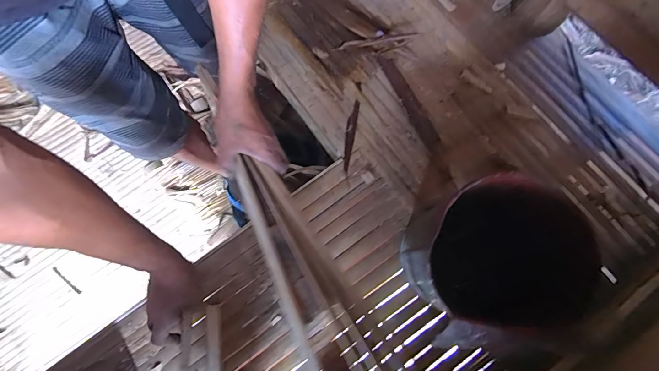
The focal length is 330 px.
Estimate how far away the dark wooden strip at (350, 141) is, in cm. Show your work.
Opposite edges: (356, 99), (344, 172)
Physical size ≈ 13.4 cm
Apparent size = √((356 − 344)² + (172 − 99)²) = 74 px
Depth = focal length × physical size ÷ apparent size = 330 × 13.4 ÷ 74 = 59.8 cm
